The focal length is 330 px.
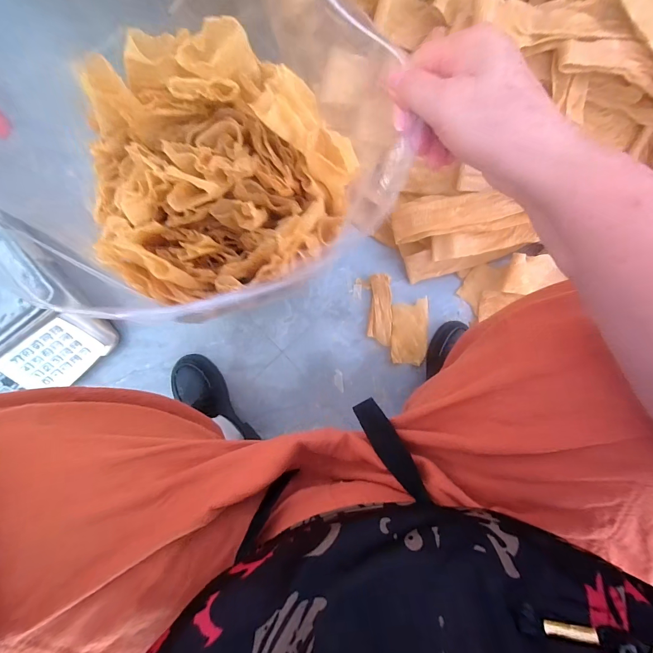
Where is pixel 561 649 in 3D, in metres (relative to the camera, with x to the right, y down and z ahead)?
(0.100, 0.138, 0.142)

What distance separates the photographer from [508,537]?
19.4 cm

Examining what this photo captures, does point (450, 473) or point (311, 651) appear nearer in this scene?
point (311, 651)

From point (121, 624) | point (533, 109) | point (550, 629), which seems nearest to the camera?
point (550, 629)

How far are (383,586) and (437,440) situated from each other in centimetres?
17.4

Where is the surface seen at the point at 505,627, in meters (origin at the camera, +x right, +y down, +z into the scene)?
(0.083, 0.140, 0.155)

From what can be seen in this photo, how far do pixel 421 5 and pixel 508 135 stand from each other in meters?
0.594

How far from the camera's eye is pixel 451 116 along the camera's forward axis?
195mm

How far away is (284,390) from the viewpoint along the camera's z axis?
68.5cm

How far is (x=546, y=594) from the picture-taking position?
16.3 cm

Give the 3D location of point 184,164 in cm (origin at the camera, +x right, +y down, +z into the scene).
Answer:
(-14.9, -17.0, 35.0)

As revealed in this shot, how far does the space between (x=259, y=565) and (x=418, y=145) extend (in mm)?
296

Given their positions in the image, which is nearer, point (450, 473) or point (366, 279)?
point (450, 473)

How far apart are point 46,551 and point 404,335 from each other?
598 millimetres

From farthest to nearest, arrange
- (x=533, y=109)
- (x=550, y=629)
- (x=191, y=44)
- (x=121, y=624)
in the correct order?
(x=191, y=44) → (x=121, y=624) → (x=533, y=109) → (x=550, y=629)

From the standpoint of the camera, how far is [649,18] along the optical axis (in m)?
0.500

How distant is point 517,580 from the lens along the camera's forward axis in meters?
0.171

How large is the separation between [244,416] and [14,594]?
0.442 m

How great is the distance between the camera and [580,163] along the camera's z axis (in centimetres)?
17.5

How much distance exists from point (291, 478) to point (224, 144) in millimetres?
372

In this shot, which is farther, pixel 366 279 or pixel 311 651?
pixel 366 279

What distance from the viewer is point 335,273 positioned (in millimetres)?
711

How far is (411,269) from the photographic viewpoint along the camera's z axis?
0.699 m
